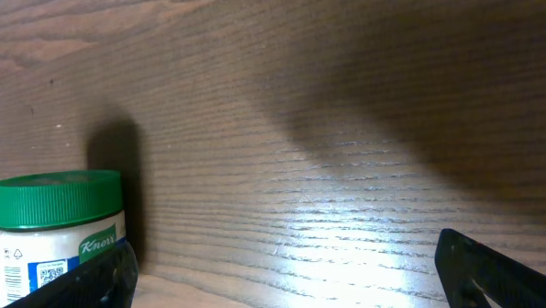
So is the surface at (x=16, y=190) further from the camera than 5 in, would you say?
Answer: Yes
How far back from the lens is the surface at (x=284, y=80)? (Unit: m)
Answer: Looks like 0.153 m.
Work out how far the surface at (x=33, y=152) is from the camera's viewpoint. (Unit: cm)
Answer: 25.8 cm or so.
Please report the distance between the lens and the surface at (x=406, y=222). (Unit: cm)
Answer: Looks like 13.5 cm.
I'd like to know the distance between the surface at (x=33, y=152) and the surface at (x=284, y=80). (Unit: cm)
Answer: Straight line: 23.9 cm.
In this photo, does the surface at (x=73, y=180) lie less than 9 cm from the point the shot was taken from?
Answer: No
